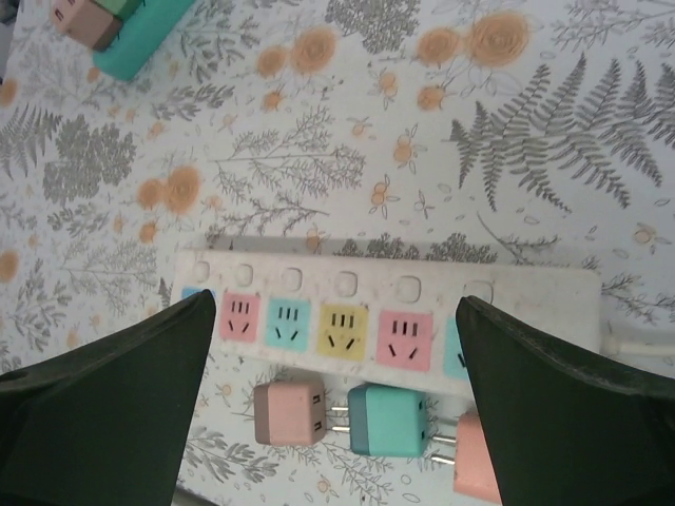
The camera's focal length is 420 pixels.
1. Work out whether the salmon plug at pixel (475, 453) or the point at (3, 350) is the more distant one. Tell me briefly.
The point at (3, 350) is the farther one.
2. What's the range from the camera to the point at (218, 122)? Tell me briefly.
Around 15.0 inches.
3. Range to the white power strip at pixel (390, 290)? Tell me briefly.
About 10.2 inches.
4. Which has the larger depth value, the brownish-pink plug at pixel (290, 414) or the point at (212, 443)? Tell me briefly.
the point at (212, 443)
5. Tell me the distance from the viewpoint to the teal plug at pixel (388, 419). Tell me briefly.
Looks like 10.0 inches.
